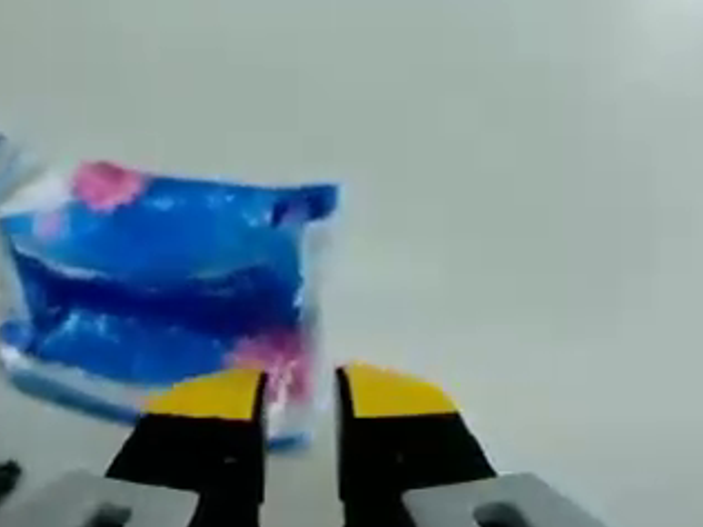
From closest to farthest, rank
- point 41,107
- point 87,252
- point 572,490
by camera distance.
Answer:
point 572,490
point 87,252
point 41,107

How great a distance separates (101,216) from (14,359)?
2.90 inches

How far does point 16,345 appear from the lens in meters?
0.152

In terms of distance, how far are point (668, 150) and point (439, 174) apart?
0.127m

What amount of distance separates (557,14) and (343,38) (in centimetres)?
14.7

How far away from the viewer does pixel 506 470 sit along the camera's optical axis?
13.7cm

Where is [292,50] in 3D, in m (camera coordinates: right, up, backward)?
(-0.032, 0.122, -0.249)

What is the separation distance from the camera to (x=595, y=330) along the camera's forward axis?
0.158 meters

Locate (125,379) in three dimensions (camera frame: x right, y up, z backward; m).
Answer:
(-0.077, -0.045, -0.151)

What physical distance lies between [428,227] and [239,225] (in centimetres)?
7.4

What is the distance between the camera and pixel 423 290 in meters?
0.171

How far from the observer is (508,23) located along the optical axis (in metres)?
0.255

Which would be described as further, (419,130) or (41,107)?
(41,107)

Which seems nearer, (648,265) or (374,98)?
(648,265)

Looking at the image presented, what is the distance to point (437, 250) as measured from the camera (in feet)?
0.588

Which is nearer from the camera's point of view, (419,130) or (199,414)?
(199,414)

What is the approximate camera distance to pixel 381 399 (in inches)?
3.78

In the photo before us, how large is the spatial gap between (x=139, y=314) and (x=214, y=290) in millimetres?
35

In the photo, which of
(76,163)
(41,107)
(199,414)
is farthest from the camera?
(41,107)

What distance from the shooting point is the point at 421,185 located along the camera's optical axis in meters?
0.195

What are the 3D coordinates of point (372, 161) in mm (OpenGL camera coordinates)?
(10, 44, -203)

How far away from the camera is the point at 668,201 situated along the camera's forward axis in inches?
7.20

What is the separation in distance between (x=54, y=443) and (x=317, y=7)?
0.285 m
